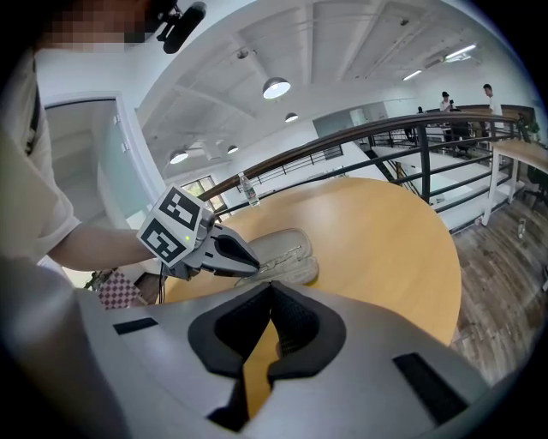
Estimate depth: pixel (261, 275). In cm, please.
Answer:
22.9 cm
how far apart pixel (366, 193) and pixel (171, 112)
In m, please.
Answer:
4.293 m
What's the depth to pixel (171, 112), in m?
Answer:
2.268 m
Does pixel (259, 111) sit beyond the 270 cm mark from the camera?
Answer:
yep
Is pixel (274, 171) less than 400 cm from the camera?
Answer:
nope
